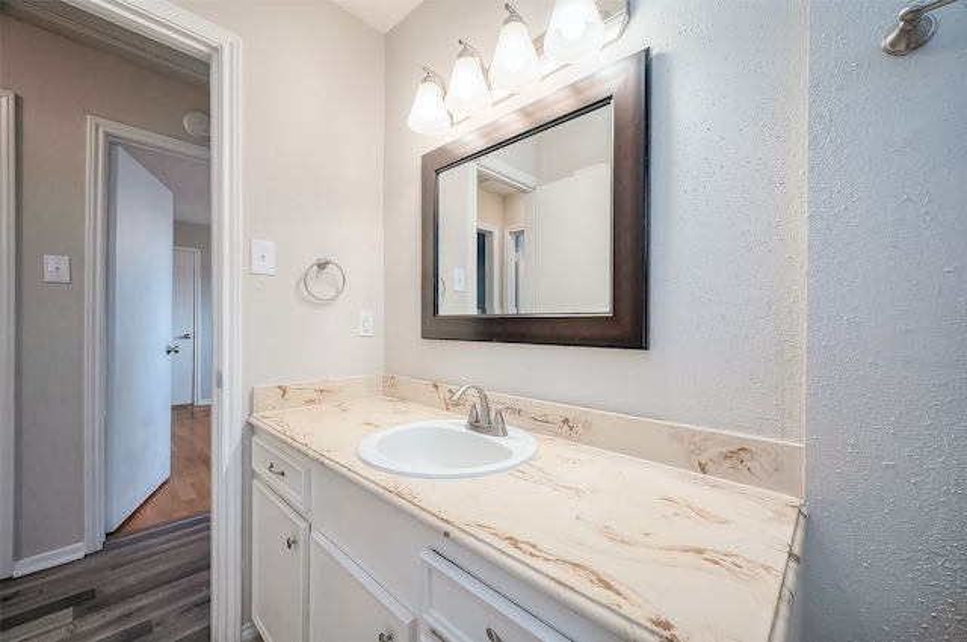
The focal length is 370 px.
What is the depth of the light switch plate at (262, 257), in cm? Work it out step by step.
Edges: (262, 239), (262, 275)
Real size ≈ 12.4 cm
Size in pixels = 275 - 239 = 36 px
Distance = focal length · real size / size in pixels = 370 · 12.4 / 36 = 127.4 cm
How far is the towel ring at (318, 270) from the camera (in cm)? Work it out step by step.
Edges: (323, 257), (323, 304)
Real size ≈ 18.0 cm
Size in pixels = 304 - 257 = 47 px
Distance = focal length · real size / size in pixels = 370 · 18.0 / 47 = 141.7 cm
